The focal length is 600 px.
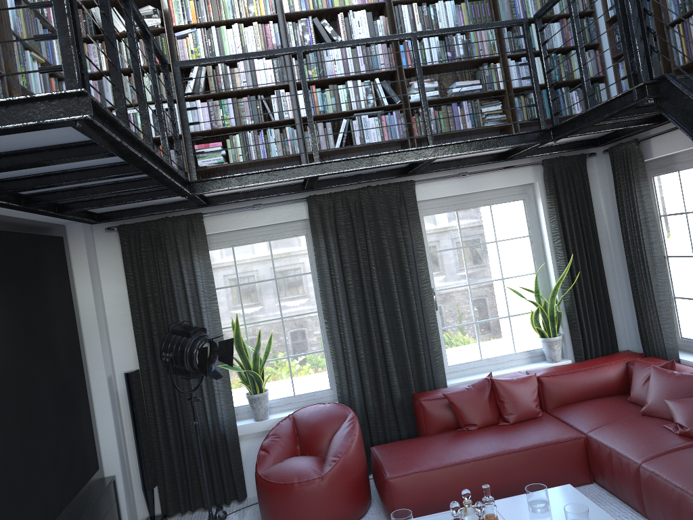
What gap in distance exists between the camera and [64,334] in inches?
167

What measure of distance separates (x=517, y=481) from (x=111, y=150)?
11.1 feet

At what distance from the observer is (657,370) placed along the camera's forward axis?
4306mm

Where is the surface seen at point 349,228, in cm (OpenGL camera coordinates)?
(3, 6, -506)

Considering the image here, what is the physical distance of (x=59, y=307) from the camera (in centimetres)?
422

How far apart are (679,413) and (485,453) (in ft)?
4.16

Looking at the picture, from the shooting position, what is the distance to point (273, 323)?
5.18 m

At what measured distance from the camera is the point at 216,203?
16.2ft

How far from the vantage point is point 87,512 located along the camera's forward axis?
3914 mm

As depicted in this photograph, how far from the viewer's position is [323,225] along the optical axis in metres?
5.01

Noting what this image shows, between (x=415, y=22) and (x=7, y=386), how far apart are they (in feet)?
13.0

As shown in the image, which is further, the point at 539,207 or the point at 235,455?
the point at 539,207

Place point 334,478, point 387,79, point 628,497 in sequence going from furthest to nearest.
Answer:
1. point 387,79
2. point 334,478
3. point 628,497

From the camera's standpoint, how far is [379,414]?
5.02m

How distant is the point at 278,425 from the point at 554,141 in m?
3.03

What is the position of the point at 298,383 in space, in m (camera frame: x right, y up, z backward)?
(-0.42, -1.28, -5.18)

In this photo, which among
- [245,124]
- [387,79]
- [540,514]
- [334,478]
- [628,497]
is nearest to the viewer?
[540,514]

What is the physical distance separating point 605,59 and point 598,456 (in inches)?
128

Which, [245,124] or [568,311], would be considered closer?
[245,124]

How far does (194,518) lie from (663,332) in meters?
4.00

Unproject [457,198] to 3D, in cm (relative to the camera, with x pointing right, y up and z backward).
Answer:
(99, 34, -539)

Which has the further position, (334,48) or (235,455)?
(235,455)

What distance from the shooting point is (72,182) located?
2964 mm
